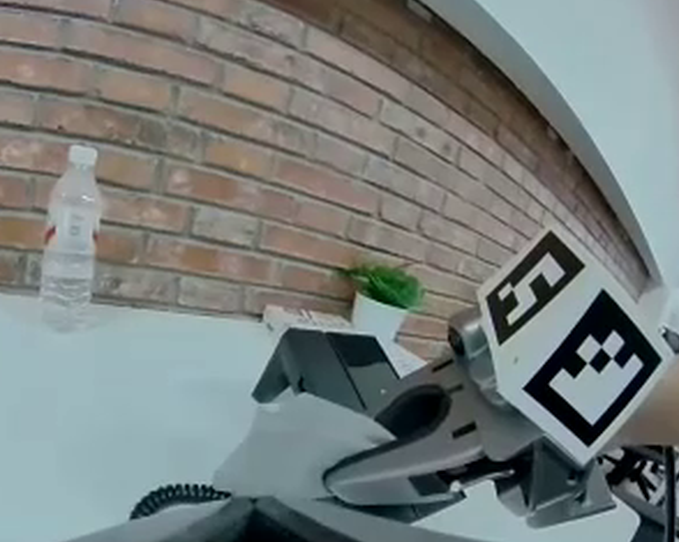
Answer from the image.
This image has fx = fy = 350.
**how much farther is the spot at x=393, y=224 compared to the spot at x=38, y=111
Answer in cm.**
40.7

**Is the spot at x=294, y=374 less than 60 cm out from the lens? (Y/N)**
Y.

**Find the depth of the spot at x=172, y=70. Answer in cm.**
45.9

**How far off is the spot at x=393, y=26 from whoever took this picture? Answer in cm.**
65.7

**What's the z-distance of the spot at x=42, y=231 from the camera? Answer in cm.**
39.5

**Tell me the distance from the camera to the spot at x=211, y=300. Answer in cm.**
57.5

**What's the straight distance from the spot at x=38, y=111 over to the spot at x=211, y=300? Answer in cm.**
40.6

